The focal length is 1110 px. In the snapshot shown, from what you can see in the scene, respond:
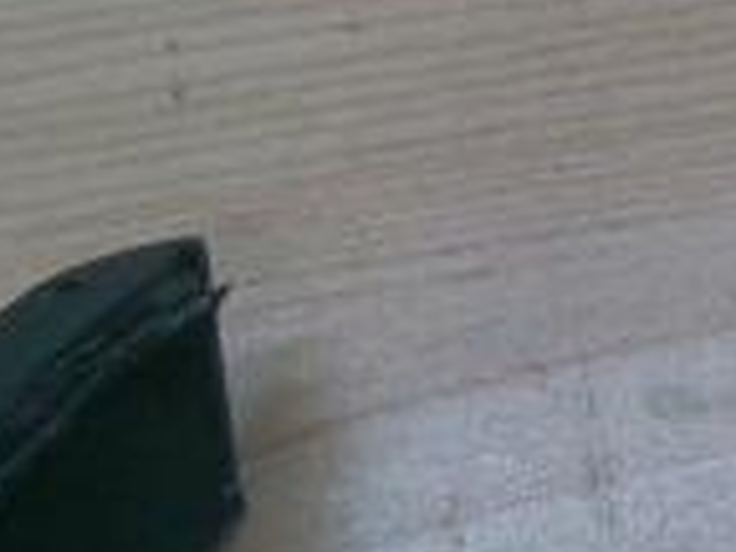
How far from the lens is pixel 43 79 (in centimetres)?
12.7

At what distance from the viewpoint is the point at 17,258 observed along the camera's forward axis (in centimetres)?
11.9

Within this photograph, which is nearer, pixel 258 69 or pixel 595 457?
pixel 595 457

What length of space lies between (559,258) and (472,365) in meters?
0.013

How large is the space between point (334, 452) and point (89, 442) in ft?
0.105

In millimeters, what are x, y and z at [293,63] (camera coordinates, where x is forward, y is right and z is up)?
(121, -7, 22)

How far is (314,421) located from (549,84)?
1.60 inches

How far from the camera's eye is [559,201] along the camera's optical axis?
0.108m

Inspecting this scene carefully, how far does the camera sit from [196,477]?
86 mm

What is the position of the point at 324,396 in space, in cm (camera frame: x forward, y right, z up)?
(10.5, -0.3, -1.1)

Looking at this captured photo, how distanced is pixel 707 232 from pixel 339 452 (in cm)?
3.9

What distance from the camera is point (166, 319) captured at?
0.082 meters

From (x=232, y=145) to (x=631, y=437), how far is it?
5.1cm

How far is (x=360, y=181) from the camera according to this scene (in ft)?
0.373

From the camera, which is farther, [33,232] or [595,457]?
[33,232]

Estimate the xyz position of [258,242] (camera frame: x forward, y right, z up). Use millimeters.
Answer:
(113, -10, 3)

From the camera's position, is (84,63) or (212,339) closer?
(212,339)

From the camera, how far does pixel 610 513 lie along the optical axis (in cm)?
9.5

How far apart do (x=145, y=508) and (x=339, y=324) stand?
3.2cm

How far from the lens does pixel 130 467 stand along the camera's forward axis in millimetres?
79

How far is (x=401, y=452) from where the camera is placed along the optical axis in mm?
102
